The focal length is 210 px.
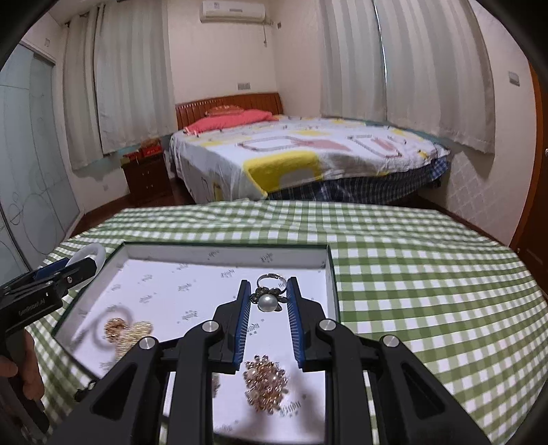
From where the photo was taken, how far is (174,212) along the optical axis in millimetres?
437

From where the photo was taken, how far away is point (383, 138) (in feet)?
2.89

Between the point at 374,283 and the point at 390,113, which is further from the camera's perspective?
the point at 390,113

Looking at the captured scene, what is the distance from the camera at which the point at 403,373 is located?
0.05 metres

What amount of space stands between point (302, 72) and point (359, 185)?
208.4cm

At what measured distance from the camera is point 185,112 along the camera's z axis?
1940 millimetres

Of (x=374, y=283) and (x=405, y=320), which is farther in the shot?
(x=374, y=283)

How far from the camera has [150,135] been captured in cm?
185.1

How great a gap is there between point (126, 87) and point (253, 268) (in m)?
2.45

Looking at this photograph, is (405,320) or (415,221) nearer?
(405,320)

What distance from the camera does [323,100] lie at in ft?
5.70

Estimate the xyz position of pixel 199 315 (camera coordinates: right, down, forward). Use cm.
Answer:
(-7.5, 8.9, 21.3)

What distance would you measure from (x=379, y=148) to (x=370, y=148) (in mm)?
75

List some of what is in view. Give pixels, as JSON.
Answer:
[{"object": "bangle", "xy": [89, 252]}, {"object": "pearl ring", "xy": [268, 297]}]

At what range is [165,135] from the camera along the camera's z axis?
191.5cm

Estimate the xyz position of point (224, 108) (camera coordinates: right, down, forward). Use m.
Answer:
(-0.443, -1.322, 1.883)

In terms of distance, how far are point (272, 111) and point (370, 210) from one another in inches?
100.96

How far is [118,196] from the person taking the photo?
2.00 meters
